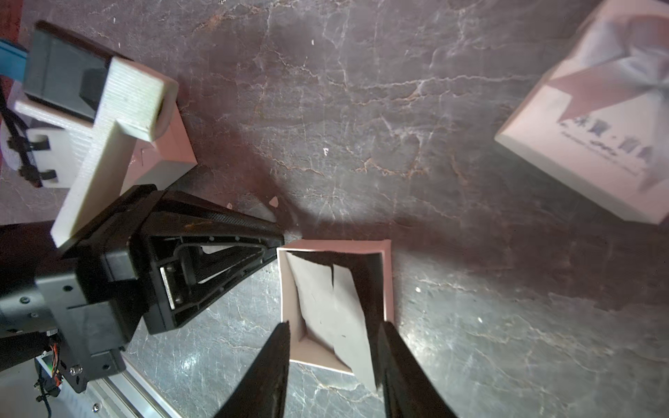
the point at x=592, y=233 z-depth: 12.6 centimeters
the point at x=573, y=385 z-depth: 13.1 centimeters
the point at x=113, y=268 z-depth: 10.9 centimeters
the point at x=133, y=382 z-depth: 27.0 centimeters
the point at x=159, y=83 z-depth: 11.0 centimeters
the point at x=462, y=355 z-depth: 15.0 centimeters
measured depth of the point at x=154, y=259: 12.2 centimeters
